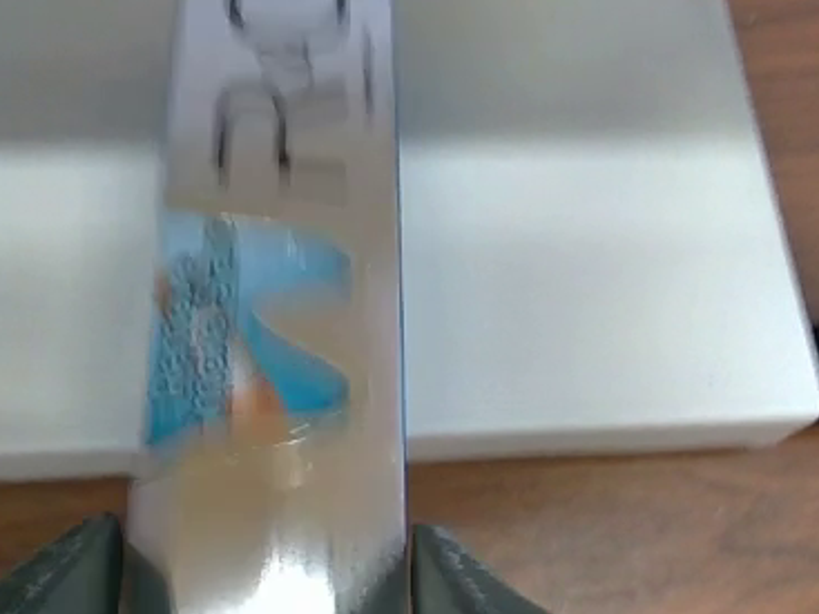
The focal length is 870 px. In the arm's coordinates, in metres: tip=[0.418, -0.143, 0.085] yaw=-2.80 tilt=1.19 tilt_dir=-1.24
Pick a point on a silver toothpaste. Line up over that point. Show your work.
Silver toothpaste: pixel (264, 311)
Where the gripper would land: (263, 550)
Gap right in the image ≈ 0.000 m
Gap up in the image ≈ 0.039 m
Image right, in the arm's axes = (cos(yaw), sin(yaw)) = (cos(-2.80), sin(-2.80)) = (-0.942, -0.335)
Image up, in the arm's axes = (-sin(yaw), cos(yaw)) = (0.335, -0.942)
Move = gap right × image right + gap up × image up = 0.000 × (-0.942, -0.335) + 0.039 × (0.335, -0.942) = (0.013, -0.037) m
Goal = tip + move = (0.418, -0.143) + (0.013, -0.037) = (0.431, -0.180) m
Length of the move = √(0.013² + (-0.037)²) = 0.039 m
Lined up before moving (within 0.02 m)? 0.039 ≥ 0.02, so no
